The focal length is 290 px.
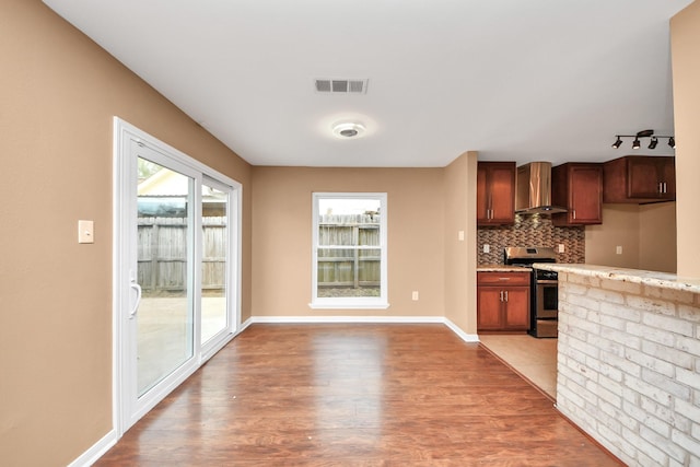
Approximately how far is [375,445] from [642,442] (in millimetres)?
1463

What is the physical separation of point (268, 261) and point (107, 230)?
9.13 feet

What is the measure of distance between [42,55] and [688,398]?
3.50 metres

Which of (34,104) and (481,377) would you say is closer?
(34,104)

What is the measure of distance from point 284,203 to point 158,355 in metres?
2.64

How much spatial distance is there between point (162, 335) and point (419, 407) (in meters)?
2.23

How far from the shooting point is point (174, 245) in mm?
2652

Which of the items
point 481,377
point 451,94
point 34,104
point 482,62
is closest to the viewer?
point 34,104

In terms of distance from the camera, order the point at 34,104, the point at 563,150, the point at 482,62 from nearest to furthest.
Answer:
1. the point at 34,104
2. the point at 482,62
3. the point at 563,150

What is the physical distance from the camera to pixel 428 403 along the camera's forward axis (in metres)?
2.32

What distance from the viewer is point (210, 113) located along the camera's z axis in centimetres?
261

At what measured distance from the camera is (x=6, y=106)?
4.19 feet

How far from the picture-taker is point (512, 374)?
9.28ft

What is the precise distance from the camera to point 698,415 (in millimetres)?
1339

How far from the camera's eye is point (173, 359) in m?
2.66

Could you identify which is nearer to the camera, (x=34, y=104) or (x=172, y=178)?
(x=34, y=104)

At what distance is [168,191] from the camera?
2.54m

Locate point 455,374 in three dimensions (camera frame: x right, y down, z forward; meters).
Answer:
(1.02, 1.36, 2.82)

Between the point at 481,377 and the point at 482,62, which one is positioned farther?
the point at 481,377

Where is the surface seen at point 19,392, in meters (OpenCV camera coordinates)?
(-1.48, 0.71, 1.31)

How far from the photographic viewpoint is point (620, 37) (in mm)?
1624

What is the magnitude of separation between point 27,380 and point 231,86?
2021 millimetres

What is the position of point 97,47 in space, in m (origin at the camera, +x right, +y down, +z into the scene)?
(-1.49, -1.10, 1.73)
